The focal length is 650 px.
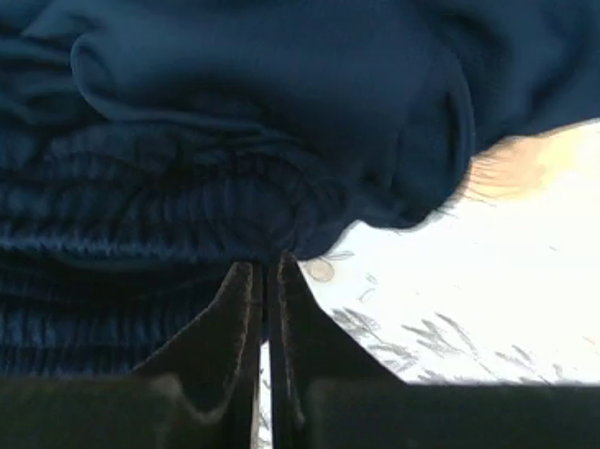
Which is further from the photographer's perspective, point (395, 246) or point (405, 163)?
point (395, 246)

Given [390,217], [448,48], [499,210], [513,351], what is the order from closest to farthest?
[448,48] → [390,217] → [499,210] → [513,351]

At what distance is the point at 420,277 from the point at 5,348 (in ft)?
0.448

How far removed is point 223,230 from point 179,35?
5.1 cm

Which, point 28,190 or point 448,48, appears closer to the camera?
point 448,48

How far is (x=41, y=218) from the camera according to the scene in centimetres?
17.8

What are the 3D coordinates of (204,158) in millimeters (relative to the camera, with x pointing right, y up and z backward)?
(-27, 18, -177)

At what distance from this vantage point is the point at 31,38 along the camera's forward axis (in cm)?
19.3

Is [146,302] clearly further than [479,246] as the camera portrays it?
No

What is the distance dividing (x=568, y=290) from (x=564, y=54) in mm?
88

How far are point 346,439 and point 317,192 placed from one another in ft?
0.465

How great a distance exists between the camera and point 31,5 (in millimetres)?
187

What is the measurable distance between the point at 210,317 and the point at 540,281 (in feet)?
0.494

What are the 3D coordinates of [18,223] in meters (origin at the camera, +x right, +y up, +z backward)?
(-0.079, 0.000, -0.178)

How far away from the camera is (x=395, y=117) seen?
161 mm

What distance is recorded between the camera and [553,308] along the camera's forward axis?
0.224 metres

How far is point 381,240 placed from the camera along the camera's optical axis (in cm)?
22.3

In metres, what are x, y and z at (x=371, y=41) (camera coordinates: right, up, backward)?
(0.017, 0.044, -0.153)

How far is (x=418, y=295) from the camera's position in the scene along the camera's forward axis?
0.757ft

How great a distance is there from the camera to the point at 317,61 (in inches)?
6.17

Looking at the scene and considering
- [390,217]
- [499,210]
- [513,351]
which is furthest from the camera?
[513,351]

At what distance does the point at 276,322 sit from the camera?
0.102m

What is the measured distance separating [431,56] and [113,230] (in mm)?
94
